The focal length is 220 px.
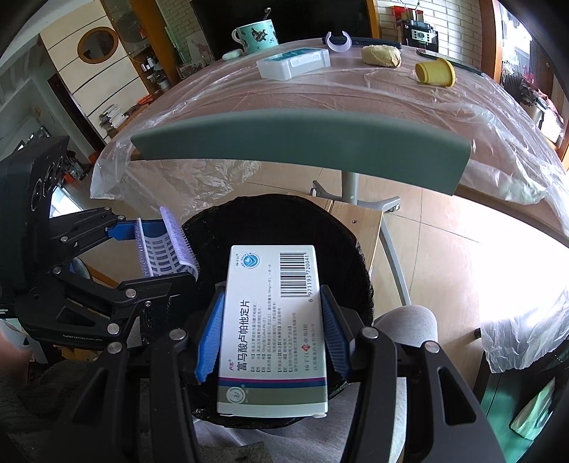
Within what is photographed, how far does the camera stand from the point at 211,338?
8.3cm

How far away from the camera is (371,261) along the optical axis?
1.372 ft

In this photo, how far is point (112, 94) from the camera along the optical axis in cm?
157.7

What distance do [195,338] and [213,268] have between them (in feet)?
0.754

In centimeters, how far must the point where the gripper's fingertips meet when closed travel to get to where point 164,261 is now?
8.7

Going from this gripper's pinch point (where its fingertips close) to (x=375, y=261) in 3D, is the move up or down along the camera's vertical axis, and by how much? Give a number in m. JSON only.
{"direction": "down", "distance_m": 0.059}

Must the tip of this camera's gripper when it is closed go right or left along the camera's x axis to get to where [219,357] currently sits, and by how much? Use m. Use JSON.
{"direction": "left", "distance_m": 0.027}

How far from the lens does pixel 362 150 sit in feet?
0.358

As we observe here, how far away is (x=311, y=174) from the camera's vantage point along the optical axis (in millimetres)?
1195

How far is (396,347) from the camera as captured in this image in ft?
0.231

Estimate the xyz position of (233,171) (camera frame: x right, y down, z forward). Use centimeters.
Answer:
(-12.0, -20.5, 63.0)

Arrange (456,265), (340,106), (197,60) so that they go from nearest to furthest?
1. (340,106)
2. (456,265)
3. (197,60)

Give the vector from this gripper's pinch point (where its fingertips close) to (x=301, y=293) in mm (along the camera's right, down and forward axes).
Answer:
(13, -9, -20)

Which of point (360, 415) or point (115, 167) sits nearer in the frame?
point (360, 415)

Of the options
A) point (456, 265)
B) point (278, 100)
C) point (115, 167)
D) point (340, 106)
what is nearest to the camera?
point (340, 106)

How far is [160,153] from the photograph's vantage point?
195mm

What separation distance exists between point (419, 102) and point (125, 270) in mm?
1530

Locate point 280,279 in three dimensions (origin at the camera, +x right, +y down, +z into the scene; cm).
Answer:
(0.3, 2.1, 11.4)

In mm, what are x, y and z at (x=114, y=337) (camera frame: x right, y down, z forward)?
(-82, 50, 83)

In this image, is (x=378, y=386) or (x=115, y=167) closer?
(x=378, y=386)

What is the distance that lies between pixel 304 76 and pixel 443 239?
3.319 ft

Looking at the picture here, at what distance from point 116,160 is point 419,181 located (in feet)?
1.039

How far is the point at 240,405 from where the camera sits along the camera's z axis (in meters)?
0.075

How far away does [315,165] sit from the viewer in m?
0.135

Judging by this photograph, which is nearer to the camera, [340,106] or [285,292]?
[285,292]

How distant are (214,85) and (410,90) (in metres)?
0.262

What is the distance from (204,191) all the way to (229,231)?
0.395 metres
